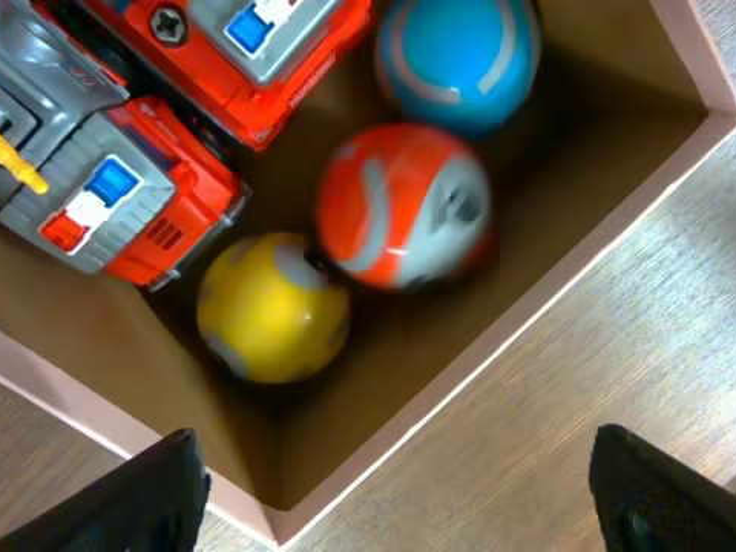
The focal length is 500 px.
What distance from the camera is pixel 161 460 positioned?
0.270ft

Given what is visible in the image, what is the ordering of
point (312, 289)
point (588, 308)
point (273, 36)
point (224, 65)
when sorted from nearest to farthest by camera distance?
1. point (273, 36)
2. point (224, 65)
3. point (312, 289)
4. point (588, 308)

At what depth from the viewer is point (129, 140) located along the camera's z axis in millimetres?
141

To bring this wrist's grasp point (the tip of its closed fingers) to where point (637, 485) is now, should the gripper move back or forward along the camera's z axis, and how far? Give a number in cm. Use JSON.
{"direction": "back", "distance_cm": 2.0}

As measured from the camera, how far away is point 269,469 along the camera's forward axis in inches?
6.85

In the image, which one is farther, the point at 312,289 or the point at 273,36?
the point at 312,289

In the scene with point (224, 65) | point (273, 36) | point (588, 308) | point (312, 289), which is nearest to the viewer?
point (273, 36)

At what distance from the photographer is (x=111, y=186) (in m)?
0.14

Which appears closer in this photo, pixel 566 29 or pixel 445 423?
pixel 566 29

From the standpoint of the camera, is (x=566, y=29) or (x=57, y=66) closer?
(x=57, y=66)

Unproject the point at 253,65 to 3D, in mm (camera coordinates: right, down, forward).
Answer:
(-29, -54, 129)

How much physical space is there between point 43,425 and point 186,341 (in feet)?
0.30

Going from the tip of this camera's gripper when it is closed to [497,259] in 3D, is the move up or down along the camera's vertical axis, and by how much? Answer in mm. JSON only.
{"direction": "up", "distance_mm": 40}

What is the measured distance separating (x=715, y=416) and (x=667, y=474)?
0.980 ft

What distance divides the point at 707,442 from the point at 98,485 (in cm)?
35.7

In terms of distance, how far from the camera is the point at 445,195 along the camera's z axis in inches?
6.34

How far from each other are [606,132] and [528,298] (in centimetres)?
8.3

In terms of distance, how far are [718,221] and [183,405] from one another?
279 millimetres

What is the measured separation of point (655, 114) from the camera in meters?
0.16

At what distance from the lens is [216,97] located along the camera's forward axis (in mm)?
153

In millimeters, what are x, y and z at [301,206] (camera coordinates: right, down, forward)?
(-29, -30, 220)

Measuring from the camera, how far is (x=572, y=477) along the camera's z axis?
29.6cm

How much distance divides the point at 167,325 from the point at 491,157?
0.16 meters

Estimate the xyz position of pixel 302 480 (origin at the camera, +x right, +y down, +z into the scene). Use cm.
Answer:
(-2.1, 6.6, 16.2)

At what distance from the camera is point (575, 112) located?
8.12 inches

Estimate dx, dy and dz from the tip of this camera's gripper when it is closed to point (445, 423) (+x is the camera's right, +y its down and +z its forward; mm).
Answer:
(36, 47, 174)

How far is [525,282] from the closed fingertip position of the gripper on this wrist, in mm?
73
